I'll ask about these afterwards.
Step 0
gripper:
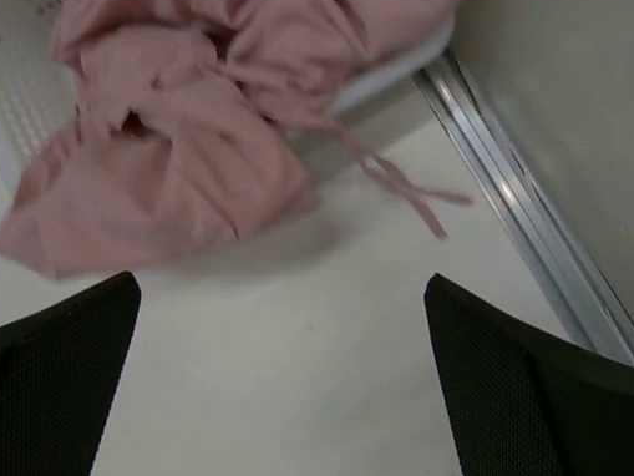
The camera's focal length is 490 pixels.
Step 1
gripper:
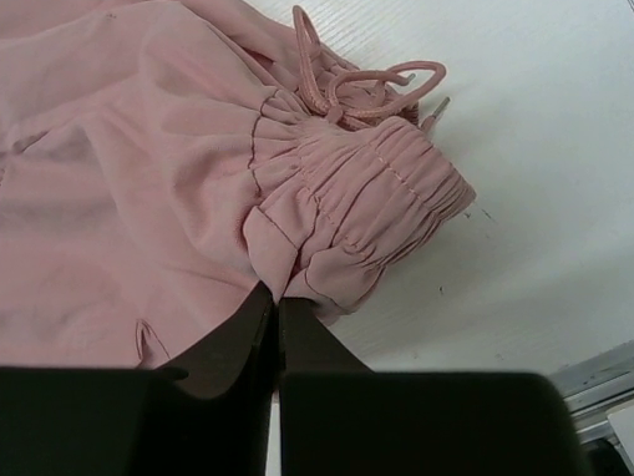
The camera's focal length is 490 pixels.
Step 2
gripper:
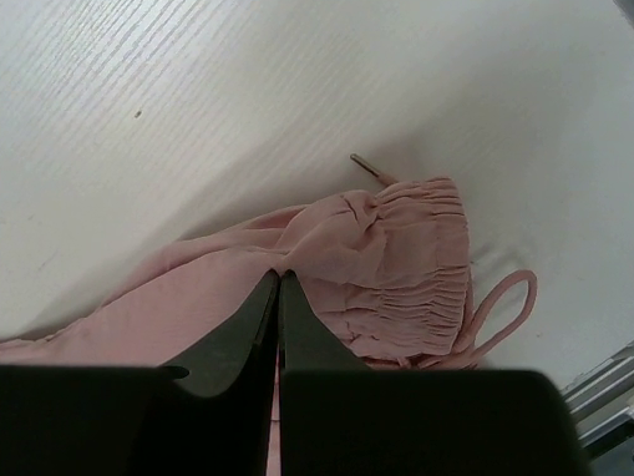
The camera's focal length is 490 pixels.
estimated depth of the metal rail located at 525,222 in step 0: 43cm
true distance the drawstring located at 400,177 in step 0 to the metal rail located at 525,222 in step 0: 11cm
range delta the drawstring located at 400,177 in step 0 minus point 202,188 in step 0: 14cm
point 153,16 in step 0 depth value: 36cm
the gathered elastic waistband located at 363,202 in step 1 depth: 14cm
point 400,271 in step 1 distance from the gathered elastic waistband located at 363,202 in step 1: 20cm
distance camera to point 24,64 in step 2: 23cm
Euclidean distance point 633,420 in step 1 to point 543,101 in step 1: 21cm
